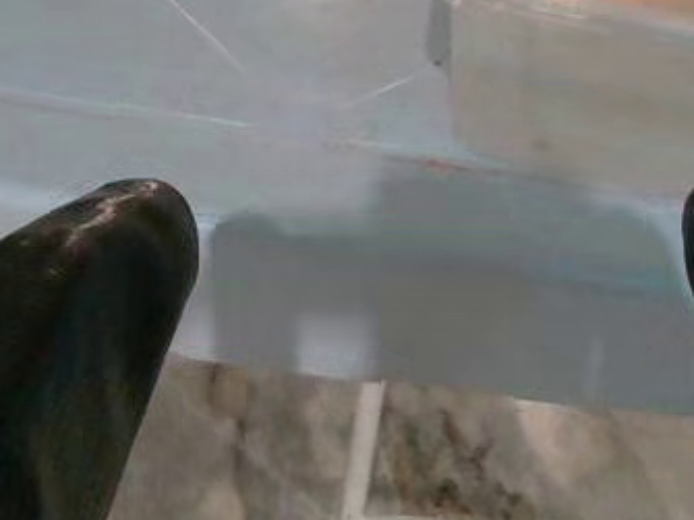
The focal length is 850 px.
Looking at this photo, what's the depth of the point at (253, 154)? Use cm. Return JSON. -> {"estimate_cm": 18.9}
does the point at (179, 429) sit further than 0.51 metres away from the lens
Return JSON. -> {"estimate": true}
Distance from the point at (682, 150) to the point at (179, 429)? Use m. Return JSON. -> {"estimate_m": 0.868}
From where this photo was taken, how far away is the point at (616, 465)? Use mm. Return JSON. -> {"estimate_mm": 1003}
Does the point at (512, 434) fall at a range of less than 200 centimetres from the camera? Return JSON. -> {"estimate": true}
